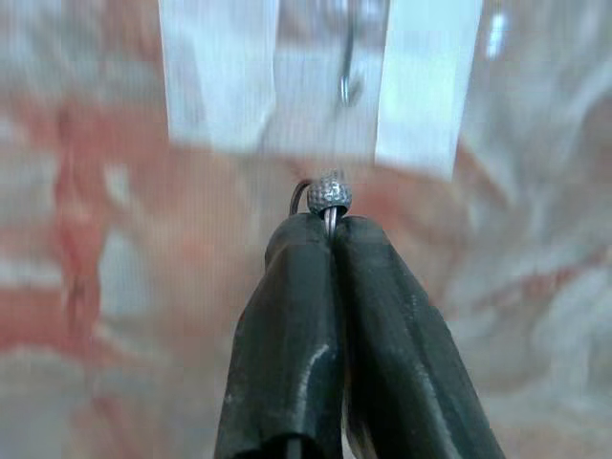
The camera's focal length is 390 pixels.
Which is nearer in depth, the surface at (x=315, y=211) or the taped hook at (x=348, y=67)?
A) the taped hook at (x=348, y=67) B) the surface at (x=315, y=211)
B) the surface at (x=315, y=211)

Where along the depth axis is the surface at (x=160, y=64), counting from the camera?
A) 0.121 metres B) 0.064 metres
A) 0.121 metres

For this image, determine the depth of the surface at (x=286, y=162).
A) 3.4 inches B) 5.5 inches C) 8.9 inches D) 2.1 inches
B) 5.5 inches

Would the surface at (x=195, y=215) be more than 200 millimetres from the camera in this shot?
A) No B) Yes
A) No

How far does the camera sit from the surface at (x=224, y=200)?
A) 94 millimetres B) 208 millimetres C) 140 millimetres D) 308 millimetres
C) 140 millimetres

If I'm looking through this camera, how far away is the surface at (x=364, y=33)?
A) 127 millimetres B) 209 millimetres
A) 127 millimetres

